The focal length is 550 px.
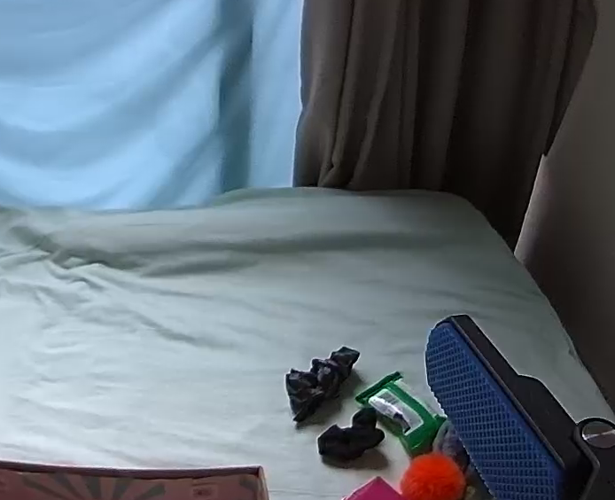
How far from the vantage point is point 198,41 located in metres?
1.038

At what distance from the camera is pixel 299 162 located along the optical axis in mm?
1062

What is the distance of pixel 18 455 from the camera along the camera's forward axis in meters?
0.564

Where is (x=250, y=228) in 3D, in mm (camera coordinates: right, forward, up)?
(-95, 914, 37)

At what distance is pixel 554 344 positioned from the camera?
0.798 metres

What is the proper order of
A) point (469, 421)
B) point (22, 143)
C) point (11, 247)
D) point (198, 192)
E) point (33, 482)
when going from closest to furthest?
point (469, 421)
point (33, 482)
point (11, 247)
point (22, 143)
point (198, 192)

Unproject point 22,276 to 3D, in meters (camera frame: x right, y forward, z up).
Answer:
(-0.458, 0.806, -0.054)

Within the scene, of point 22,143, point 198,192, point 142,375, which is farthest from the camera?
point 198,192

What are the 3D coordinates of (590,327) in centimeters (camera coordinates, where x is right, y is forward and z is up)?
(56.2, 97.0, -16.8)

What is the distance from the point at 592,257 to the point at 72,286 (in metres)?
0.938

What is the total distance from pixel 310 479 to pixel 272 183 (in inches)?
30.55

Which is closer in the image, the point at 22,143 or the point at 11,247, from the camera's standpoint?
the point at 11,247

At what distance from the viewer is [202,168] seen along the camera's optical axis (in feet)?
3.995

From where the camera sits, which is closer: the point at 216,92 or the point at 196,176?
the point at 216,92

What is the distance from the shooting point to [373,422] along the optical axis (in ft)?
2.145

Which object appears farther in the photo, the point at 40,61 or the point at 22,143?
the point at 22,143

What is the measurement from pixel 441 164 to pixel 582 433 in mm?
1092

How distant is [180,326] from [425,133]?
0.631 meters

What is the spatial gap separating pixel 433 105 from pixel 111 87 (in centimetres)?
66.6

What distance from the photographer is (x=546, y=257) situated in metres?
1.112

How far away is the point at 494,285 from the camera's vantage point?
2.921 feet

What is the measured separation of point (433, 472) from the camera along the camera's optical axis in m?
0.564

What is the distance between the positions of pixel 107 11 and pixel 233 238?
1.724ft
